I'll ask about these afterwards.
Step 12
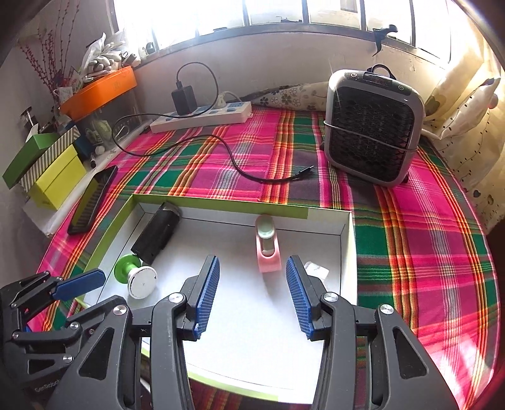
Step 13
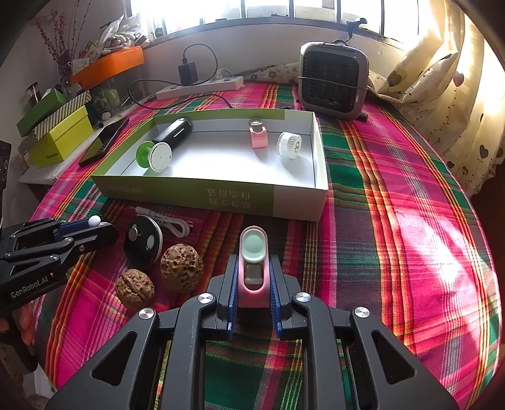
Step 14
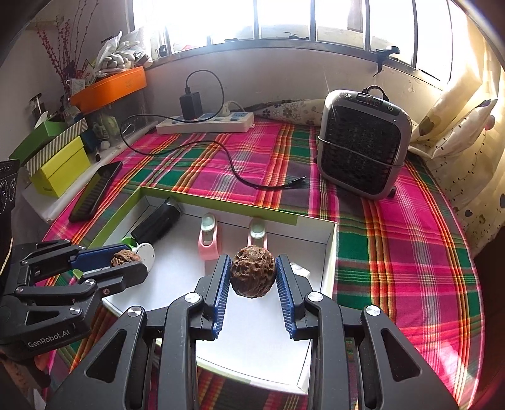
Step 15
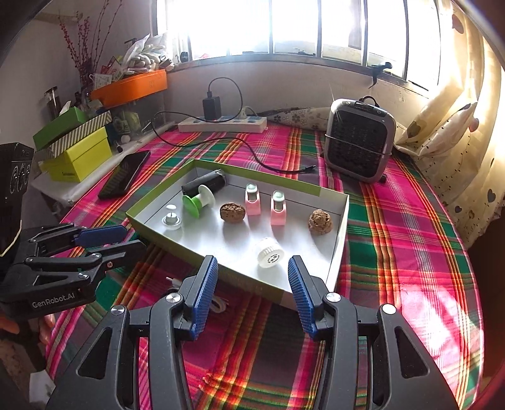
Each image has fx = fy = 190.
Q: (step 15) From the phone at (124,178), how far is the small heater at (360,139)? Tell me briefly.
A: About 43.0 cm, straight-line.
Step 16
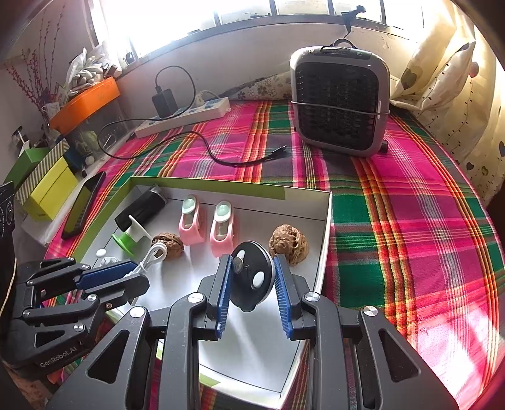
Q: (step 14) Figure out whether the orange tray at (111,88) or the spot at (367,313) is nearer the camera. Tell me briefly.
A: The spot at (367,313), I think.
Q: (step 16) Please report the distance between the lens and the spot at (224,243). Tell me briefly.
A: 14.4 cm from the camera.
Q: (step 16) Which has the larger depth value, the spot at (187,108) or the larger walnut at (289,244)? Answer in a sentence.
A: I think the spot at (187,108).
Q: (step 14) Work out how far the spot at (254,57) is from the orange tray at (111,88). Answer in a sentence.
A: They're about 38.9 cm apart.
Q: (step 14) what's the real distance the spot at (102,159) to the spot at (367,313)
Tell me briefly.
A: About 60.3 cm, straight-line.
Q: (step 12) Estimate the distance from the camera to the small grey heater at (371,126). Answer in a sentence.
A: It's about 16.5 cm away.
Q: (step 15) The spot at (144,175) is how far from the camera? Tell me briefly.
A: Around 34.3 cm.
